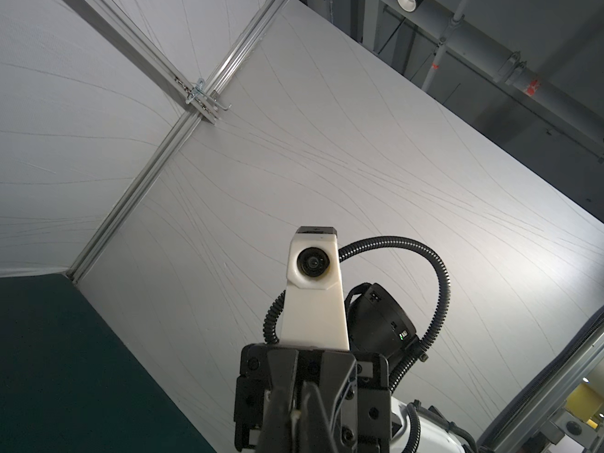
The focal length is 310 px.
Which object lies further away from the lens, the spot at pixel (285, 99) or the spot at pixel (490, 389)? Reply in plain English. -> Looking at the spot at pixel (285, 99) and the spot at pixel (490, 389), the one further back is the spot at pixel (285, 99).
Need depth of the spot at pixel (219, 120) from the camera. Answer in cm. Reply in plain English. -> The spot at pixel (219, 120) sits 84.1 centimetres from the camera.
Checking: how far is the spot at pixel (490, 389) from the spot at pixel (285, 99)? Answer in cm. Reply in plain English. -> A string stretched from the spot at pixel (490, 389) to the spot at pixel (285, 99) would measure 79.6 centimetres.
Who's farther from the camera here, the spot at pixel (555, 347) or the spot at pixel (217, 134)? Reply in plain English. -> Between the spot at pixel (217, 134) and the spot at pixel (555, 347), the one that lies farther from the camera is the spot at pixel (217, 134).
how far the spot at pixel (532, 262) from the spot at pixel (16, 185)
Answer in cm. Reply in plain English. -> The segment joining the spot at pixel (532, 262) and the spot at pixel (16, 185) has a length of 106.6 centimetres.
Tell me how far into the scene the spot at pixel (532, 262) sits, measured from the camera. Answer in cm. Reply in plain English. -> In this image, the depth of the spot at pixel (532, 262) is roughly 69.7 centimetres.
